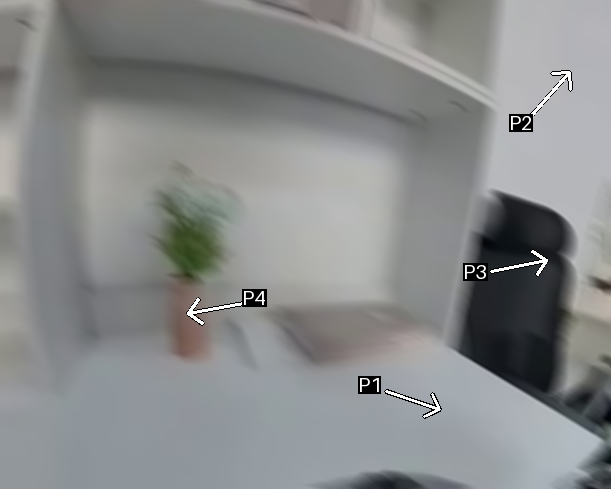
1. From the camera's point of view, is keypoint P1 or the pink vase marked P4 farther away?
The pink vase marked P4.
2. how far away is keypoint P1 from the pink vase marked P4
~16.3 inches.
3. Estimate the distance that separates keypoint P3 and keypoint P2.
~30.3 inches.
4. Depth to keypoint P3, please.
~34.3 inches.
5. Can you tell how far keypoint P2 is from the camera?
~36.5 inches.
